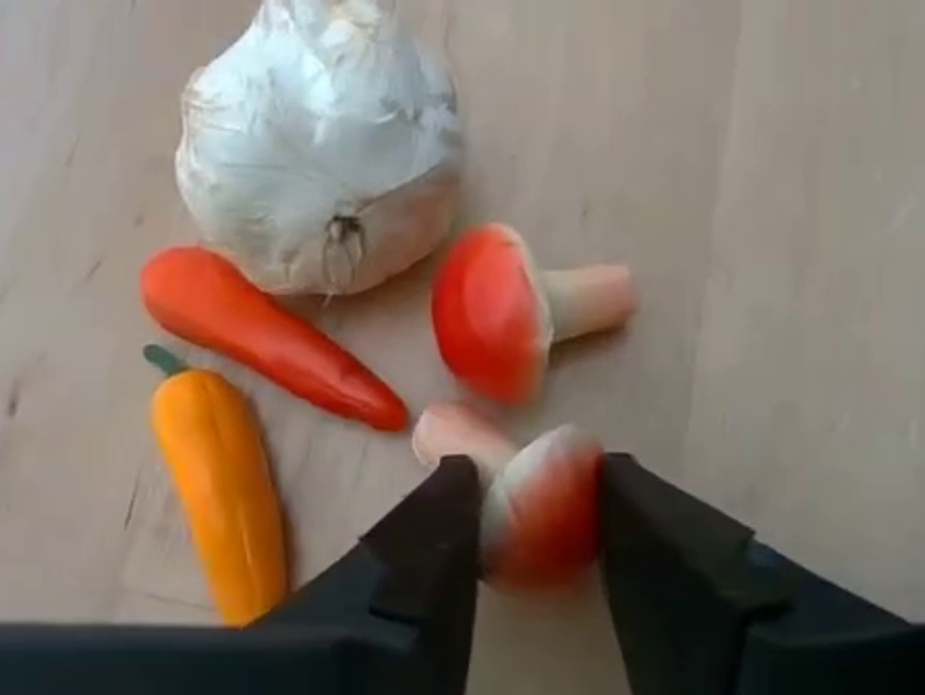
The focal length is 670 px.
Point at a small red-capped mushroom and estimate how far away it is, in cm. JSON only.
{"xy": [534, 509], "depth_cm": 9.4}
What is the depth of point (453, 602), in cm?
7.3
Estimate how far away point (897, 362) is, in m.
0.12
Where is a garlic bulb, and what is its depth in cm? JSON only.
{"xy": [318, 142], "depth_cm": 9.3}
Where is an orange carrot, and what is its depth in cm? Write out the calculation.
Position in the image: (220, 488)
Edges: (177, 492), (265, 462)
Span in pixels = √((265 - 177)² + (492 - 462)²) = 93 px
Physical span ≈ 1.4 cm
Distance from the camera = focal length · physical span / span in pixels = 670 · 1.4 / 93 = 10.1 cm
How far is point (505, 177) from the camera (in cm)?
12.9
